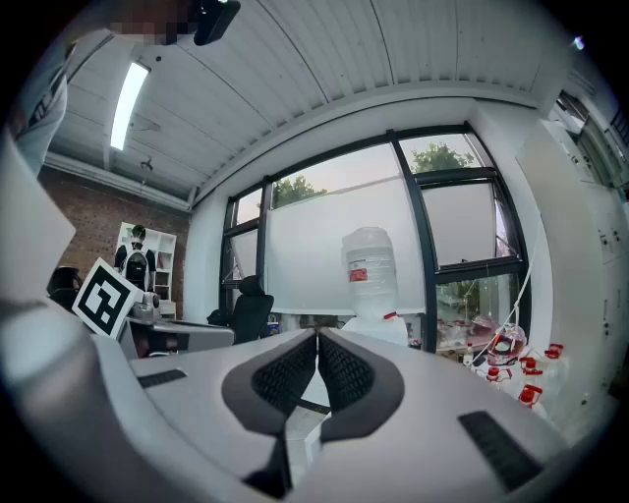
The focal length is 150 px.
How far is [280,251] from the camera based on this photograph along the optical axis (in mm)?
1691

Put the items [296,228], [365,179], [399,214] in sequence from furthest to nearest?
[296,228]
[365,179]
[399,214]

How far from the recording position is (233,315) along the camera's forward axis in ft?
3.767

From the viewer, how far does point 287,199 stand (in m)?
1.765

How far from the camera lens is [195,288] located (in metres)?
2.003

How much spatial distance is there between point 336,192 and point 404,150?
2.744 ft

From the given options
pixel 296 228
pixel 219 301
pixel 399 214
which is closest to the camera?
pixel 399 214

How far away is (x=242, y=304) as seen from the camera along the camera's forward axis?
1.199 metres

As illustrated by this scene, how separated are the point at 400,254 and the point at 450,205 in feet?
2.043

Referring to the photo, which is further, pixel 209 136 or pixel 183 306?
pixel 183 306

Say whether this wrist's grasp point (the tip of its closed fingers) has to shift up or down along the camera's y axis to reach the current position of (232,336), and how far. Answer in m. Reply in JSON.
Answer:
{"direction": "down", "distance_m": 0.054}

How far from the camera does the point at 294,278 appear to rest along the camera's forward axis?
61.14 inches

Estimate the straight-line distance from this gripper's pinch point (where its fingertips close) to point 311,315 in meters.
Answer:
1.442

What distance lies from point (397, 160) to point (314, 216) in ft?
3.249

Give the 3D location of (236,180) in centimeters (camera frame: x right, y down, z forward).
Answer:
(-124.3, -114.7, 197.3)

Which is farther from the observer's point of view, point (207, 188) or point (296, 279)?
point (207, 188)

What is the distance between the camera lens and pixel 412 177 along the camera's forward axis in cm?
105.7

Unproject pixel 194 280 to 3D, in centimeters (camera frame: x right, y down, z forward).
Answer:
(-206.6, 43.2, 205.1)

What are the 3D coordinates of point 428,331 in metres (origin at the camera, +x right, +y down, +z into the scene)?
(0.809, 0.562, 0.863)

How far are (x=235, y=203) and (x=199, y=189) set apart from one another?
946mm

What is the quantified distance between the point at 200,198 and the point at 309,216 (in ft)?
7.916

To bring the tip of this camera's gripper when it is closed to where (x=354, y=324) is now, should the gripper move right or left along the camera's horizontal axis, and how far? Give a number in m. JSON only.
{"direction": "right", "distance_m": 0.182}

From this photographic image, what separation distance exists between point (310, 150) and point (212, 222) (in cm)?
183.5

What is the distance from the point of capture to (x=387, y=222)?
3.887 ft

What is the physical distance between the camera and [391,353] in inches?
2.44

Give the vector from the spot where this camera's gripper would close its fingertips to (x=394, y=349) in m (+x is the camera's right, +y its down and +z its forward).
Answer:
(0.048, -0.003, -0.041)

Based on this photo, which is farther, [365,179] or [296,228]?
[296,228]
